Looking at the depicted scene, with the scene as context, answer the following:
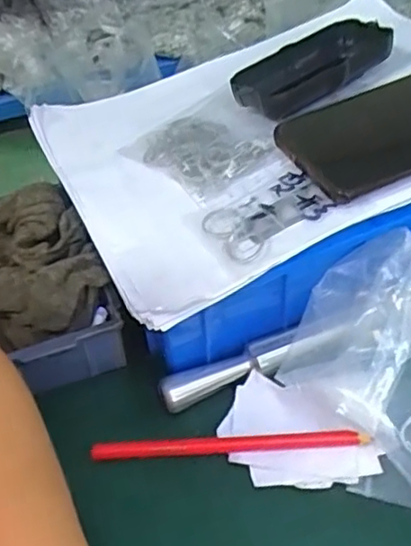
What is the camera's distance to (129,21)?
6.544 ft

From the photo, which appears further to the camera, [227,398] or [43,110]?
[43,110]

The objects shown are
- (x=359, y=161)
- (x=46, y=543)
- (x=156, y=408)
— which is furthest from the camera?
(x=359, y=161)

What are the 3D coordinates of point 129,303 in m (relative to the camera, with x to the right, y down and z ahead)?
(-0.040, 0.016, 0.328)

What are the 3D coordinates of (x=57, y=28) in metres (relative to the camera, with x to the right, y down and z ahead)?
(-0.536, -0.886, 2.203)

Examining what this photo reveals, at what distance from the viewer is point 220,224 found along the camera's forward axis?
0.353 meters

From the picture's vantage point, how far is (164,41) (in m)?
1.951

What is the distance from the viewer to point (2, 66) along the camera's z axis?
210.6 centimetres

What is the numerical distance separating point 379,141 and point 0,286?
327 mm

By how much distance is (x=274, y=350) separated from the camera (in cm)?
39.0

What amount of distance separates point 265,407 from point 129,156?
7.27 inches

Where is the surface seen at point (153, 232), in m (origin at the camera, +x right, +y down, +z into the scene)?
(-0.031, -0.024, 0.366)

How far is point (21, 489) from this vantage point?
24.0 centimetres

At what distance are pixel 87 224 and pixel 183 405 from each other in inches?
4.93

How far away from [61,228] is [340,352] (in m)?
0.197

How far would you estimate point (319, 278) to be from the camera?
0.393 meters

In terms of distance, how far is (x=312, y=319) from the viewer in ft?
1.305

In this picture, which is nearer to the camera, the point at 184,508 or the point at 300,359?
the point at 184,508

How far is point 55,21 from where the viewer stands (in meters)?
2.196

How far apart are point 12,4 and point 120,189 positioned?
2.307m

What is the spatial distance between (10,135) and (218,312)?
1907 millimetres

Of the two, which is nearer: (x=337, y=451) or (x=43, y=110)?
(x=337, y=451)

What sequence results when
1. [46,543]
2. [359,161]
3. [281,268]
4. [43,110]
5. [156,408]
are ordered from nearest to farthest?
1. [46,543]
2. [281,268]
3. [156,408]
4. [43,110]
5. [359,161]
